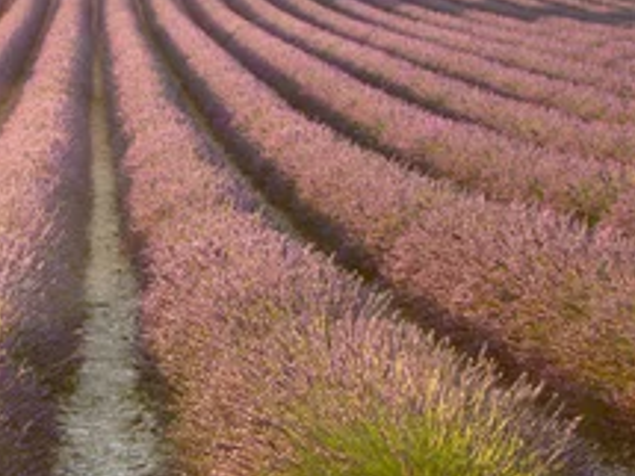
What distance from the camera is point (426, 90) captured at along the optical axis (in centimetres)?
1621

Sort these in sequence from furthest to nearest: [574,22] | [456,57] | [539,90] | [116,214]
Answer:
1. [574,22]
2. [456,57]
3. [539,90]
4. [116,214]

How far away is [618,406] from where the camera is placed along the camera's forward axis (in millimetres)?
5714

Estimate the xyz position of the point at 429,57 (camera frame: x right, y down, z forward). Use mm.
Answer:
(1647, -2709, 19818)

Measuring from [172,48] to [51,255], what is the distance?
1663 centimetres

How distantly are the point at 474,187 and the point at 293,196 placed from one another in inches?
59.7

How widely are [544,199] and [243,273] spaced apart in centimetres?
419

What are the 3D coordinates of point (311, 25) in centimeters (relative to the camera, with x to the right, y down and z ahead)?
(-18, -432, 2633)

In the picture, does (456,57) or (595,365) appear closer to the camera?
(595,365)

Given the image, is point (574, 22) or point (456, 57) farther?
point (574, 22)

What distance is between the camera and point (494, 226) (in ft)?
25.4

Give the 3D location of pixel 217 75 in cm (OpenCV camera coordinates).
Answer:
(-145, -230, 1800)

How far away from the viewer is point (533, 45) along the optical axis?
873 inches

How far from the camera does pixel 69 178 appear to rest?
38.6 ft

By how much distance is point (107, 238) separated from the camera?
10.7m

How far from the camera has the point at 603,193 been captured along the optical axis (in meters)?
9.72

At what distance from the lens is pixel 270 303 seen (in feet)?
19.2

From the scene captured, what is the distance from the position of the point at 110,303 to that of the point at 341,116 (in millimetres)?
6898

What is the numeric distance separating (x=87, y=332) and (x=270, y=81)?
11523 mm

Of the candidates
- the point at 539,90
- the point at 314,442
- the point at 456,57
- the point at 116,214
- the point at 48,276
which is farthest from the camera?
the point at 456,57

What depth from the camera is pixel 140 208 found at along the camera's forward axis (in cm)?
981

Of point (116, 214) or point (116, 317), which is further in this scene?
point (116, 214)

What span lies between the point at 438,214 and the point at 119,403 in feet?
9.03
